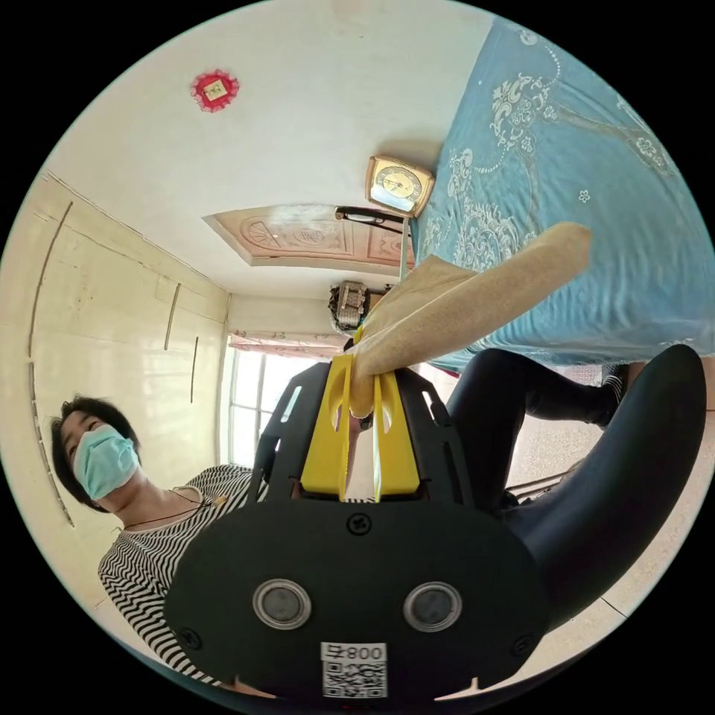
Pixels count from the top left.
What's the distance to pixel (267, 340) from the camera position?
3.16 m
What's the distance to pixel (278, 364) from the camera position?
3.50 m
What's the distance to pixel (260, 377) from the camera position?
3.52 m
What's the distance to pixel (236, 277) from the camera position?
2.59 m
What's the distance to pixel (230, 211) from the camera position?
1.29 m
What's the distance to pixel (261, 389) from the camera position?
3.54 m
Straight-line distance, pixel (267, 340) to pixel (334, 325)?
1.25 m
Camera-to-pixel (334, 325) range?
2.67 m
